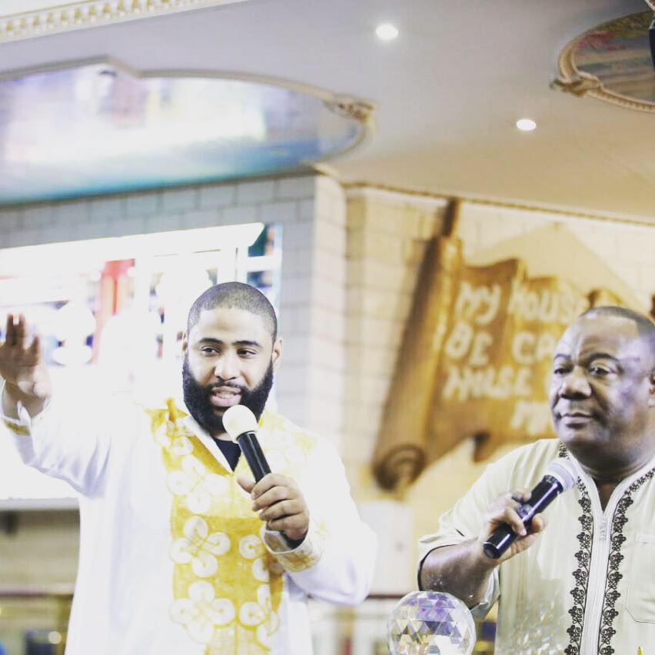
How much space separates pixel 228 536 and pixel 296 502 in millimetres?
302

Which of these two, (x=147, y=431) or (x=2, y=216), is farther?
(x=2, y=216)

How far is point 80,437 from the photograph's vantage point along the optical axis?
7.50ft

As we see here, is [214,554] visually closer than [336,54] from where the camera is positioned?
Yes

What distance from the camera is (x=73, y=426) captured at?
227cm

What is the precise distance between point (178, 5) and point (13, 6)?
938 mm

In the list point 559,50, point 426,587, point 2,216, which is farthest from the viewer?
point 2,216

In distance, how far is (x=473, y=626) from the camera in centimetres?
198

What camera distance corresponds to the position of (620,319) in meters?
2.17

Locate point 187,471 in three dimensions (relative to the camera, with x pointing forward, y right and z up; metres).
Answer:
(2.34, -0.28, -0.29)

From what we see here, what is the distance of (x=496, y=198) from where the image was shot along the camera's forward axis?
7691 mm

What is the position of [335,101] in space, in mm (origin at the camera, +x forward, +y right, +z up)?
(6336, 44, 1237)

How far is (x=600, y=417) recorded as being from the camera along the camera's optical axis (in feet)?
6.88

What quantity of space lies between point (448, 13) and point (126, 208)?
3419 millimetres

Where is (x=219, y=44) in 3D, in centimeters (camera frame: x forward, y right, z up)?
(569, -53, 139)

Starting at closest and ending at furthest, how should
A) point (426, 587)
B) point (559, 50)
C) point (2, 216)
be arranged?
point (426, 587)
point (559, 50)
point (2, 216)

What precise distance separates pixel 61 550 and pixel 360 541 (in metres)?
6.05

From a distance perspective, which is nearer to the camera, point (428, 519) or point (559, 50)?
point (559, 50)

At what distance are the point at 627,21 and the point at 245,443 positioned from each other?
3882 millimetres

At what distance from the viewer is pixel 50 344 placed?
775 cm

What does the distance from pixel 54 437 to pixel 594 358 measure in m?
1.03

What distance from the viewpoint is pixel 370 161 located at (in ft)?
23.7

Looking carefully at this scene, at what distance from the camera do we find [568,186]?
741 centimetres
